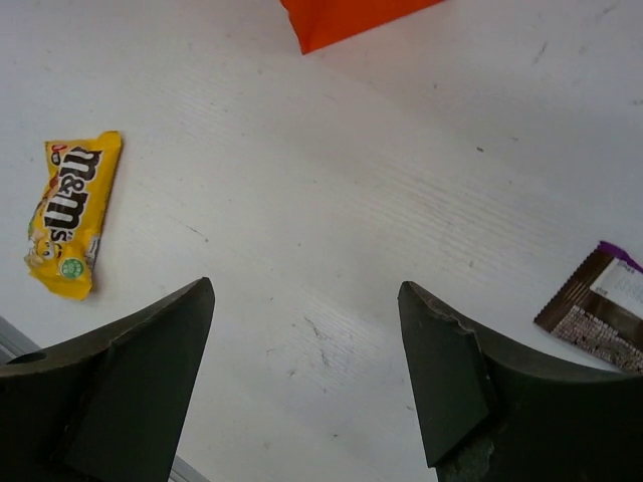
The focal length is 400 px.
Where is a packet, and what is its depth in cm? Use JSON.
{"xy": [595, 313], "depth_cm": 22.2}
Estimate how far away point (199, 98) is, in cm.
30.1
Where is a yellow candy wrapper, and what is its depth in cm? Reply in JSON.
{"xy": [65, 226], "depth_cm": 29.7}
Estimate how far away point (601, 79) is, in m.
0.24
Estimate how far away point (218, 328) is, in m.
0.29
